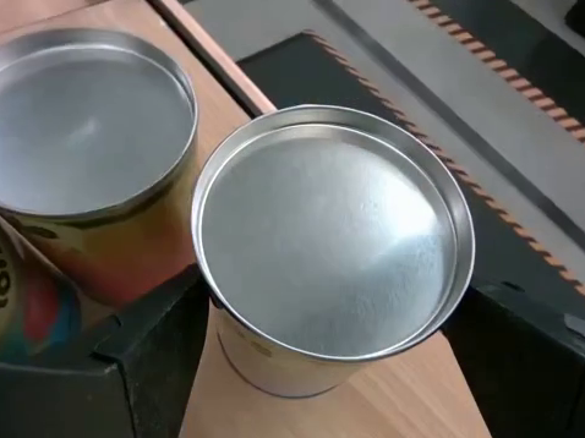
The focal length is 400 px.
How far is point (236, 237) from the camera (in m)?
0.09
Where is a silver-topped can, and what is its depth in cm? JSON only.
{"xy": [334, 245], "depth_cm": 8.8}
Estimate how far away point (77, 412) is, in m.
0.05
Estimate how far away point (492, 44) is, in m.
1.75
